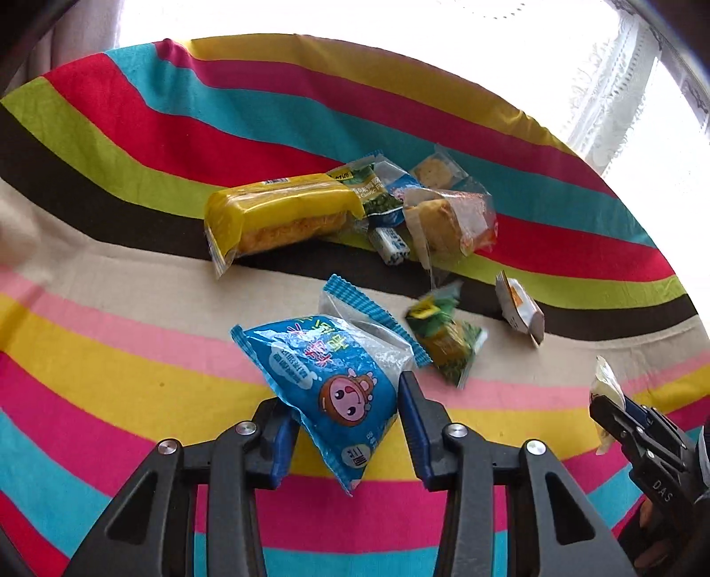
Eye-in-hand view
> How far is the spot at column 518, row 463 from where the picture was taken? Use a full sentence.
The estimated depth of the spot at column 518, row 463 from the camera is 6.1 cm.
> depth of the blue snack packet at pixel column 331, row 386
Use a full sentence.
Judging by eye, the blue snack packet at pixel column 331, row 386 is 9.0 cm from the camera.
